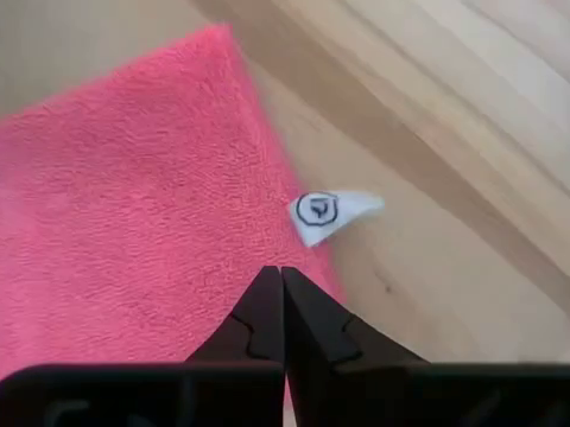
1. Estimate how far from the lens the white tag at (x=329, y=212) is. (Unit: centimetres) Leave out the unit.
17.6
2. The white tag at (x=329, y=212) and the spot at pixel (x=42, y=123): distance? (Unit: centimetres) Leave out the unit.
14.2
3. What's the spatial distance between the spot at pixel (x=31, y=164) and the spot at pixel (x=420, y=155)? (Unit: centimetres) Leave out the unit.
18.2
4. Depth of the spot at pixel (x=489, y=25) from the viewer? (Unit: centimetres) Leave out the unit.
18.8
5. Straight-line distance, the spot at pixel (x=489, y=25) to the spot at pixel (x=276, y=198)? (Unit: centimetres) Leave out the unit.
12.9
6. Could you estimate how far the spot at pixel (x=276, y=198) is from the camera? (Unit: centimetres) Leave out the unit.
17.6
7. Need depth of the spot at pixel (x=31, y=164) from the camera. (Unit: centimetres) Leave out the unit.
17.4
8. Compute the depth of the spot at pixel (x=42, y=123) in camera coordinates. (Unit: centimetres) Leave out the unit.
17.4
